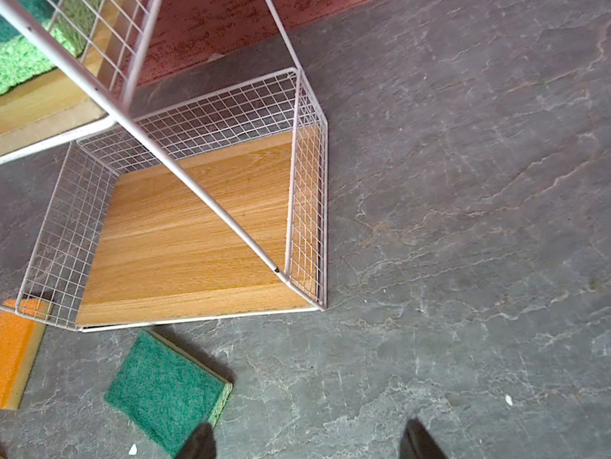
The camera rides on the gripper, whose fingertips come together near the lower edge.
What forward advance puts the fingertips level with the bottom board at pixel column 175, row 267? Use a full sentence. Along where the gripper points, the separation between its tips and the bottom board at pixel column 175, row 267 is 29.2 cm.
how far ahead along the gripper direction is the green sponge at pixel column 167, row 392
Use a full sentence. In the gripper's forward direction, the gap from the tips to the green sponge at pixel column 167, row 392 measures 18.9 cm.
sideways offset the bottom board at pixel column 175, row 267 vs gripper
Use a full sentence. The sideways correction needed to align the end effector with the bottom board at pixel column 175, row 267 is 13.0 cm to the left.
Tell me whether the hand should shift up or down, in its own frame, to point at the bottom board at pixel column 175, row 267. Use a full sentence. In gripper coordinates, the vertical direction toward the bottom board at pixel column 175, row 267 is down.
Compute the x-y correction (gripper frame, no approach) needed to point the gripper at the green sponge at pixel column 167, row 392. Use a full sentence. In the gripper's own frame, pointing the fingers straight at the green sponge at pixel column 167, row 392 calls for a shift of 11.7 cm to the left and 19.5 cm down.
